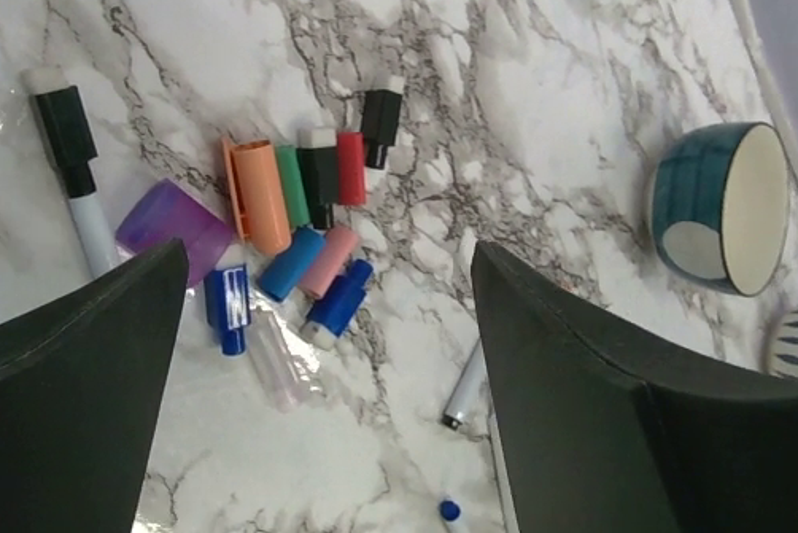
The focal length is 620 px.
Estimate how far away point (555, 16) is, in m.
0.356
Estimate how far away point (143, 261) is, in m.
0.128
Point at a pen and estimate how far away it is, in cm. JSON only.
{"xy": [56, 99], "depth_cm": 18.3}
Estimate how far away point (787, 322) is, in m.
0.572
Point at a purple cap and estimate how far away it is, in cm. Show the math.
Location: (166, 213)
Edges: (137, 205), (213, 265)
Size in the image = sqrt((213 - 137)^2 + (265 - 205)^2) = 97 px
True size: about 3.3 cm
Depth = focal length * true size / size in the image = 620 * 3.3 / 97 = 21.1 cm
